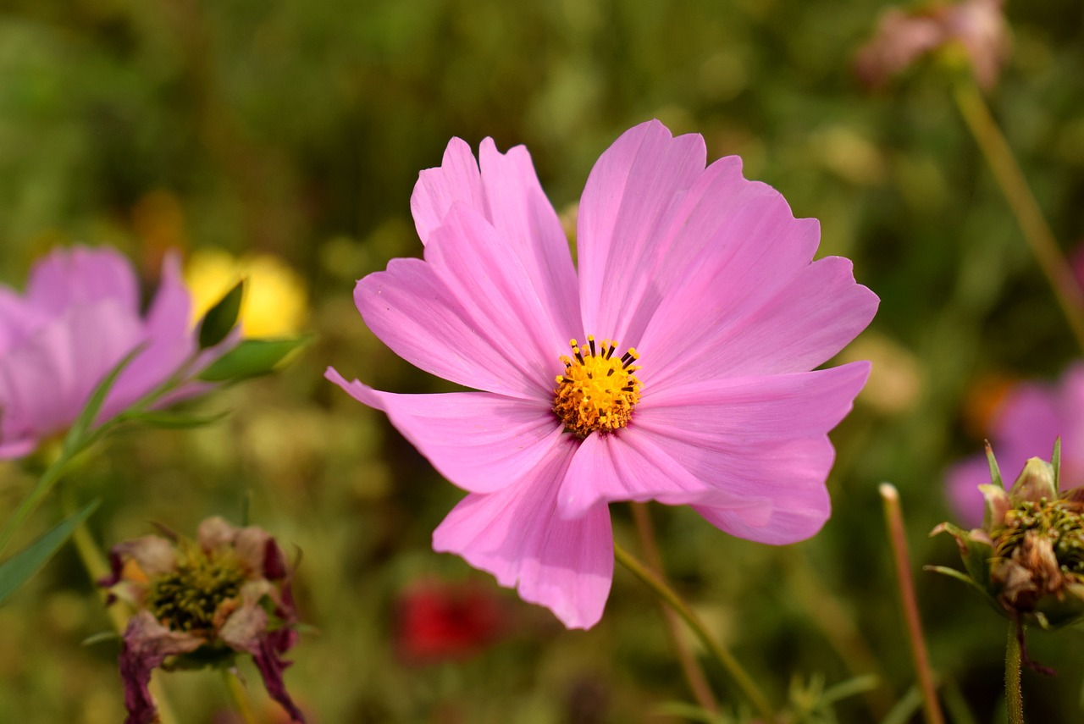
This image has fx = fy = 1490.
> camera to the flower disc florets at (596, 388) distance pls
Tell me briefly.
The depth of the flower disc florets at (596, 388) is 20.2cm.
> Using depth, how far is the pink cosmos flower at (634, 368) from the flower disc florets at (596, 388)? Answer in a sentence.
The segment joining the pink cosmos flower at (634, 368) and the flower disc florets at (596, 388) has a length of 0.6cm.
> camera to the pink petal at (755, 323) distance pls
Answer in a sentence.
The pink petal at (755, 323) has a depth from the camera of 19.3cm.
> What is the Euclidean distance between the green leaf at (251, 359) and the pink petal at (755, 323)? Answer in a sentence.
The direct distance between the green leaf at (251, 359) and the pink petal at (755, 323) works out to 6.6cm.
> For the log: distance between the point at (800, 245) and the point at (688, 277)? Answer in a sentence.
The segment joining the point at (800, 245) and the point at (688, 277) has a length of 1.7cm.
